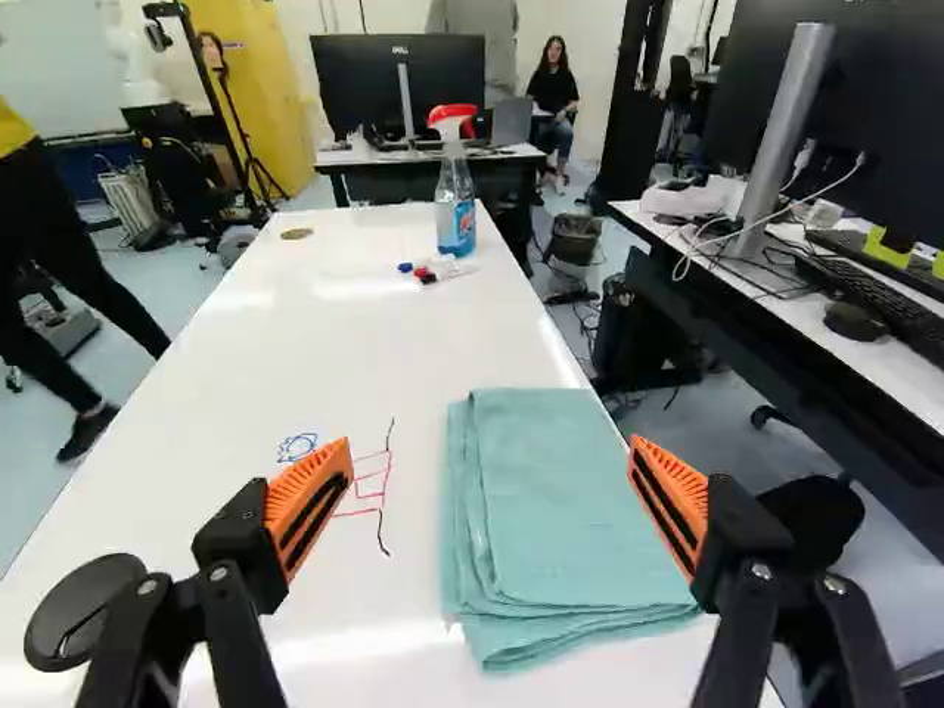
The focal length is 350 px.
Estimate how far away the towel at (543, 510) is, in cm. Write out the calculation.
Physical size ≈ 24.0 cm
Opposite edges: (509, 388), (581, 644)
Size in the image = √((581 - 509)² + (644 - 388)²) = 266 px
Distance = focal length · physical size / size in the image = 350 · 24.0 / 266 = 31.6 cm
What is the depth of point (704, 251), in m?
0.758
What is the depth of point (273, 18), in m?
3.134
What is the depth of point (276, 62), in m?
3.254
